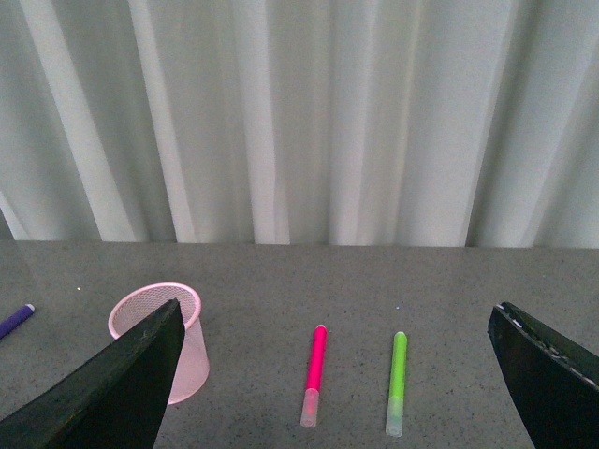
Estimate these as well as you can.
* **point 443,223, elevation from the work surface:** 1.4 inches
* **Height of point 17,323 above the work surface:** 0.0 inches
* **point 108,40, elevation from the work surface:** 12.9 inches
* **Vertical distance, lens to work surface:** 13.9 inches
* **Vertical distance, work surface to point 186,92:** 10.1 inches
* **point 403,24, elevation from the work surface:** 13.4 inches
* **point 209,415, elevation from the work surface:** 0.0 inches
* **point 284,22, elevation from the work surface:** 13.6 inches
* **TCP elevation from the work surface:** 11.2 inches
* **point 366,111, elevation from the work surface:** 9.0 inches
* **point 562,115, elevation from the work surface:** 8.9 inches
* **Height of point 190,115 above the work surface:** 8.8 inches
